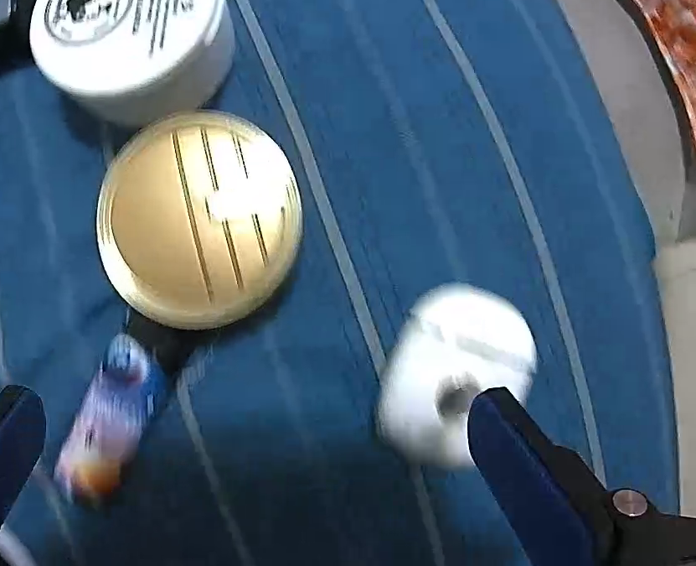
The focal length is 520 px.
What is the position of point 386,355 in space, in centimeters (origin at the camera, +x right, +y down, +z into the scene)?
(1.3, 2.4, 17.1)

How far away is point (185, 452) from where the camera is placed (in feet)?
0.54

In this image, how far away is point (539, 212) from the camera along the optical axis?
174mm

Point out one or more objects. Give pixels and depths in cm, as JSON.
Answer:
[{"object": "white case", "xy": [456, 371], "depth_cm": 15.3}]

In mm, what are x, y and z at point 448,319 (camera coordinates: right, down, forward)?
(31, 11, 156)

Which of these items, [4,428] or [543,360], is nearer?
[4,428]

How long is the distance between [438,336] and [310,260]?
4.9 centimetres

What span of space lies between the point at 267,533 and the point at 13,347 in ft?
0.38

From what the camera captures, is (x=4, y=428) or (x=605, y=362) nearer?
(x=4, y=428)

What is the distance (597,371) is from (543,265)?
46 mm

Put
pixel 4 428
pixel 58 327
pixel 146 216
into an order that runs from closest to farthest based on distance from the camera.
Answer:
pixel 4 428
pixel 146 216
pixel 58 327

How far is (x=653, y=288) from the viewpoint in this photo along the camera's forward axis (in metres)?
0.18

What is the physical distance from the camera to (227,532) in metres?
0.17

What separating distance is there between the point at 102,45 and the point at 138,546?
0.580 feet

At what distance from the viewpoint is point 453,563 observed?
171 millimetres

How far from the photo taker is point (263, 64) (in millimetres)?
170

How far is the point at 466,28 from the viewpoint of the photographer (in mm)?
175

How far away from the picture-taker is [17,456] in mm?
83
